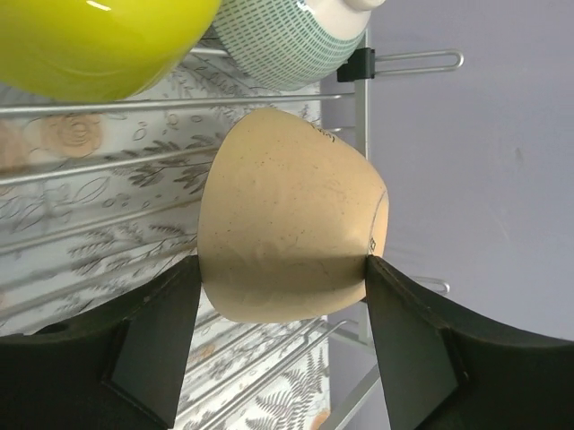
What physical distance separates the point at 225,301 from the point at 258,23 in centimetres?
12.4

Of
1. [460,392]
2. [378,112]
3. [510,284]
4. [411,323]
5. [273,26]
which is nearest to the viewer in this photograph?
[460,392]

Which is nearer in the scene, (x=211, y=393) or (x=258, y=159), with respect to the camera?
(x=258, y=159)

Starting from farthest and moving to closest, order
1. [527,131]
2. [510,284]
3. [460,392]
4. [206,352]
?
1. [510,284]
2. [527,131]
3. [206,352]
4. [460,392]

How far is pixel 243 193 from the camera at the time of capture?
0.135 m

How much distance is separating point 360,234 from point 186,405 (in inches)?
3.34

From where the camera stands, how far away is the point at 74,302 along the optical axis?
0.185 m

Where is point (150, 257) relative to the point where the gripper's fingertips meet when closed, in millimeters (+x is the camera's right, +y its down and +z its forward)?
(-82, 4, 64)

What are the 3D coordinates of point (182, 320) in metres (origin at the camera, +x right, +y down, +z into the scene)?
(-0.025, 0.024, 0.083)

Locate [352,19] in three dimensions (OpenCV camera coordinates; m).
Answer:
(0.032, -0.099, 0.174)

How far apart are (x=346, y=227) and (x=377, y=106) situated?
0.711 ft

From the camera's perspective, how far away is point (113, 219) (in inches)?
7.60

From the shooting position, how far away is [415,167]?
309mm

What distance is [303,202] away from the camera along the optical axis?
135 mm

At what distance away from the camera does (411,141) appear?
0.306 meters

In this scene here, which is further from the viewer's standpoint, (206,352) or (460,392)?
(206,352)

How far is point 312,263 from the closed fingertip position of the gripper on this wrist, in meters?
0.019

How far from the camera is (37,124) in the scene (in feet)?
0.525

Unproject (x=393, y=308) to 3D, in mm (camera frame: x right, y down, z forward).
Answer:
(27, 23, 89)

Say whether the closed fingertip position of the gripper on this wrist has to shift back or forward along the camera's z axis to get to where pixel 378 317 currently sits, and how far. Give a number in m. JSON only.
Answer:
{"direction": "back", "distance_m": 0.066}

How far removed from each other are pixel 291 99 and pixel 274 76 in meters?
0.101

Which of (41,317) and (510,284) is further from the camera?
(510,284)

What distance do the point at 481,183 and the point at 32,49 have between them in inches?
11.40

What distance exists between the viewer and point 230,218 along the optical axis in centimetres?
13.5

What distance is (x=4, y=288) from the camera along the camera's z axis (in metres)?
0.161

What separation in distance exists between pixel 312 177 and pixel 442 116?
19.8cm

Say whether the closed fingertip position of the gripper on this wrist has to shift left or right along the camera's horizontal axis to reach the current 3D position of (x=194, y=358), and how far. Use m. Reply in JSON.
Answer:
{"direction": "left", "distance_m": 0.023}
